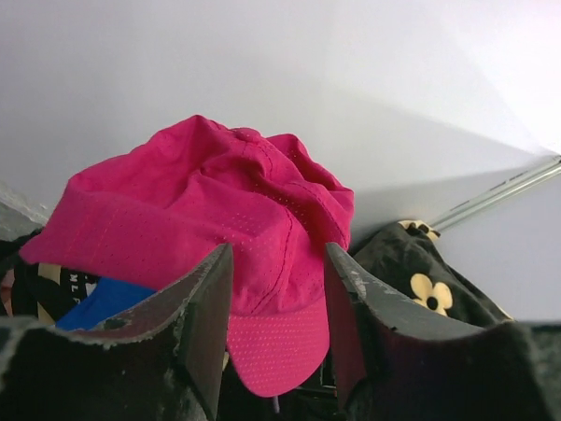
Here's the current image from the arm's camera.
> Looking from the camera, how much further away is the blue hat near <105, 301> than the magenta hat near <203, 201>?
Around 89 mm
> I need the depth offset of point <157, 180> relative to point <82, 265>, please.
Around 52 mm
> Quick one: depth of point <555, 80>?
Around 661 mm
